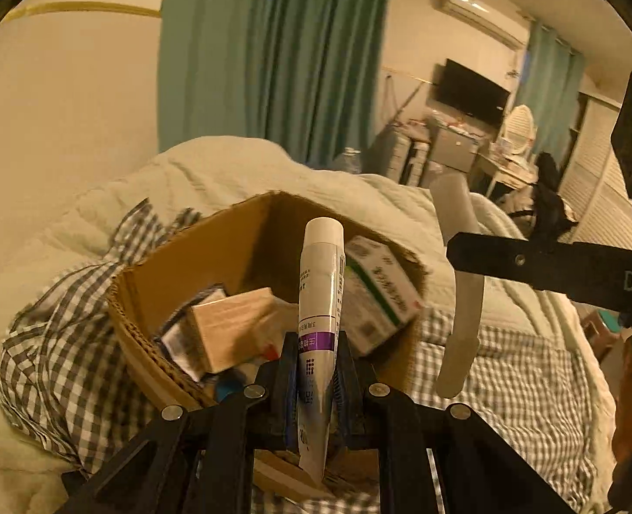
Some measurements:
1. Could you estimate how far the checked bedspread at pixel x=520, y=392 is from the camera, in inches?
12.6 inches
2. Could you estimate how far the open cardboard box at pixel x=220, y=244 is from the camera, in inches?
11.3 inches
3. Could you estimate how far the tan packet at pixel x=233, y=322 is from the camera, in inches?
10.4 inches
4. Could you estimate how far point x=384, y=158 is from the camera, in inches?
77.9 inches
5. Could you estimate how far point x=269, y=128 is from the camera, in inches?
84.8 inches
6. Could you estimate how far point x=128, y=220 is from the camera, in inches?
13.0 inches
